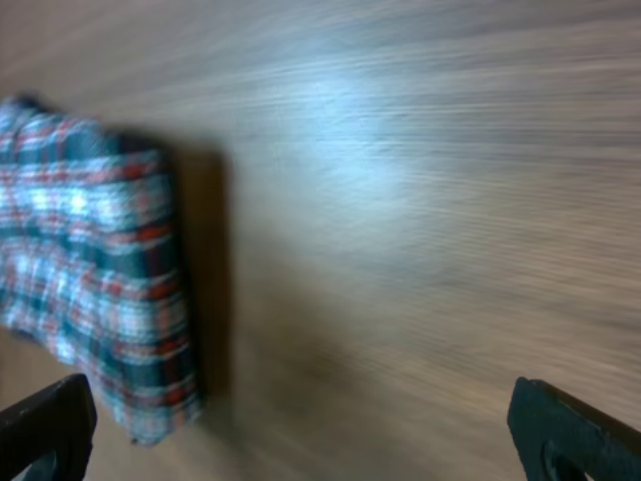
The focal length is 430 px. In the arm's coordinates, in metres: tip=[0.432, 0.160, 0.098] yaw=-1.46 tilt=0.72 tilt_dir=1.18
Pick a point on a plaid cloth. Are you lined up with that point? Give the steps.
Plaid cloth: at (74, 279)
Spot straight below the gripper: (472, 303)
Error right in the image ≈ -0.304 m
Error up in the image ≈ -0.026 m, after correcting for the viewing angle (in raw pixels, the point is above the landing spot)
Image right, in the arm's axes = (cos(yaw), sin(yaw)) = (cos(-1.46), sin(-1.46)) = (0.111, -0.994)
Image up, in the arm's axes = (-sin(yaw), cos(yaw)) = (0.994, 0.111)
Move = error right × image right + error up × image up = -0.304 × (0.111, -0.994) + (-0.026) × (0.994, 0.111) = (-0.060, 0.299) m
Goal = tip + move = (0.432, 0.160) + (-0.060, 0.299) = (0.372, 0.459) m
Length of the move = √((-0.060)² + 0.299²) = 0.305 m
Lined up (within 0.02 m)? 0.305 ≥ 0.02, so no
